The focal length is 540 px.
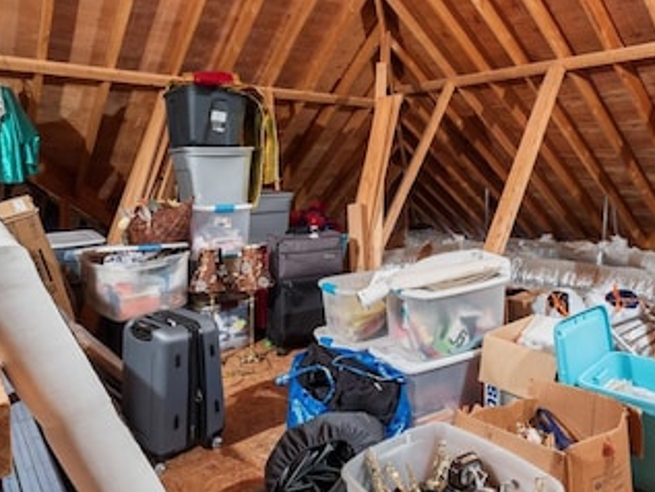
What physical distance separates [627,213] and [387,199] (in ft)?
10.6

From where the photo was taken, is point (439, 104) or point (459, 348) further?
point (439, 104)

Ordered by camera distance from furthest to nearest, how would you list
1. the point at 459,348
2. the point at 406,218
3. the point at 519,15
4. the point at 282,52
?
the point at 406,218
the point at 282,52
the point at 519,15
the point at 459,348

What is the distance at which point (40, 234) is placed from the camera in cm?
342

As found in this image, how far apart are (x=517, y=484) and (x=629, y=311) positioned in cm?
182

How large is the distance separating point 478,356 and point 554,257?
2633 mm

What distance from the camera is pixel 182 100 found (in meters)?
3.75

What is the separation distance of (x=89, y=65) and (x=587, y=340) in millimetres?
3968

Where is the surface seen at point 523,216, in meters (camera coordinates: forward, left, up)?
(5.60, -2.16, 0.33)

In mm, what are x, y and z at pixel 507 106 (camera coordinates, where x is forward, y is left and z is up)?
(4440, -1587, 1230)

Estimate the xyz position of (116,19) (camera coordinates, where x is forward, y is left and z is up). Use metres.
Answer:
(4.01, 1.41, 1.60)

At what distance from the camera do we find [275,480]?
2.05 meters

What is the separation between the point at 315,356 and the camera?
276 cm

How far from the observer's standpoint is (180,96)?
376 centimetres

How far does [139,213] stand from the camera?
4.01 meters

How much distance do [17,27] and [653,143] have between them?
4579 mm

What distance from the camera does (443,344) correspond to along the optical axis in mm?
2658

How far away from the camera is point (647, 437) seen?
199cm

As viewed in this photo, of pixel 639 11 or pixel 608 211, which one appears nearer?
pixel 639 11

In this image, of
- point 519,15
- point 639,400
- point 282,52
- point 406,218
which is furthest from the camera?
point 406,218

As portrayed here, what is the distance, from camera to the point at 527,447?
1.83 m

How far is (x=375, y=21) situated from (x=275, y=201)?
73.8 inches
